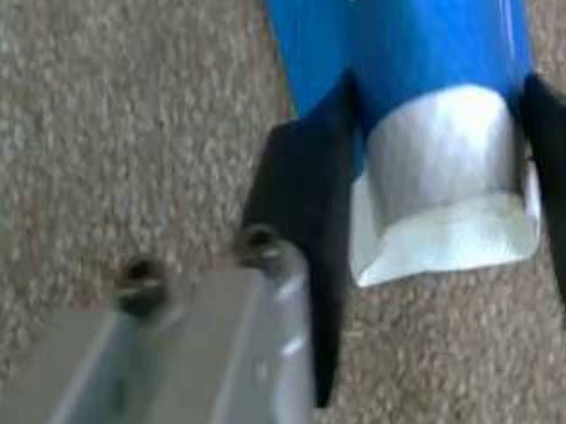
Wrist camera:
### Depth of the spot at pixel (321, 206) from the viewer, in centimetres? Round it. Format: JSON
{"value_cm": 9}

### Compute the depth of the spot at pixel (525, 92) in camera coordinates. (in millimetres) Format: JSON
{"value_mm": 118}

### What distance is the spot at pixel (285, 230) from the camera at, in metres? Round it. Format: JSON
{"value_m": 0.09}

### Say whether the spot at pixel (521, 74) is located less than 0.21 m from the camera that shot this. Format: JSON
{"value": true}

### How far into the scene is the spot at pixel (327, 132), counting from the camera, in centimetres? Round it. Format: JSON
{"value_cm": 11}

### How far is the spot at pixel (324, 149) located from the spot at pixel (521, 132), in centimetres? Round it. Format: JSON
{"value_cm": 4}

